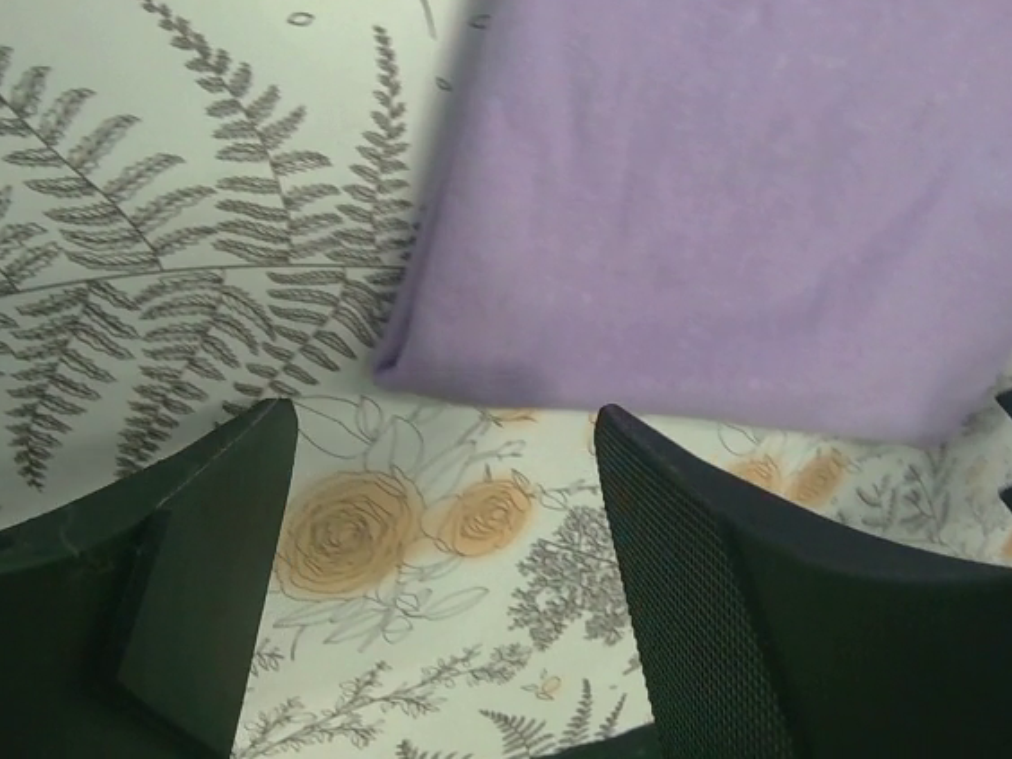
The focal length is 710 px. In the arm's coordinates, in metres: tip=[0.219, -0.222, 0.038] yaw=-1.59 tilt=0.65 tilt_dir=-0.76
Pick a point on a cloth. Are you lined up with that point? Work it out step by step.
Cloth: pixel (732, 198)
Going straight down, the gripper lands at: (409, 390)
Error right in the picture ≈ 0.096 m
Error up in the picture ≈ 0.035 m
Picture right, in the arm's axes = (cos(yaw), sin(yaw)) = (cos(-1.59), sin(-1.59)) = (-0.019, -1.000)
Picture up, in the arm's axes = (-sin(yaw), cos(yaw)) = (1.000, -0.019)
Move = error right × picture right + error up × picture up = 0.096 × (-0.019, -1.000) + 0.035 × (1.000, -0.019) = (0.033, -0.097) m
Target = tip + move = (0.219, -0.222) + (0.033, -0.097) = (0.252, -0.319) m
Distance to move = √(0.033² + (-0.097)²) = 0.102 m
Lined up (within 0.02 m)? 0.102 ≥ 0.02, so no
